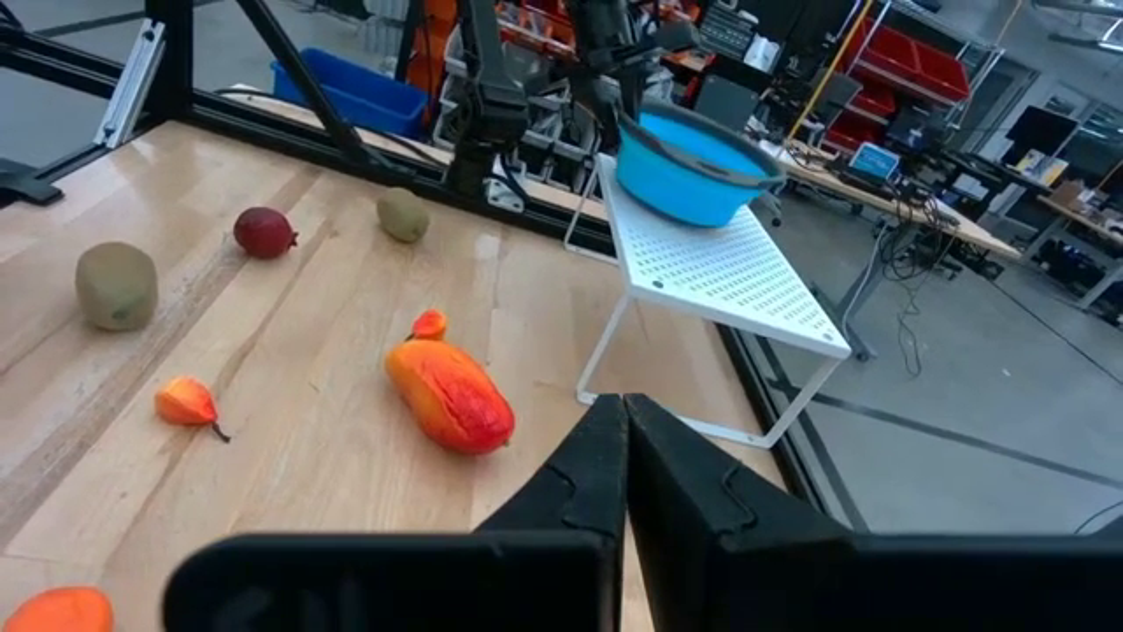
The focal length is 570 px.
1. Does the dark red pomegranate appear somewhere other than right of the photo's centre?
Yes.
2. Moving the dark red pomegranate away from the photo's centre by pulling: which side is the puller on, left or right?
Left.
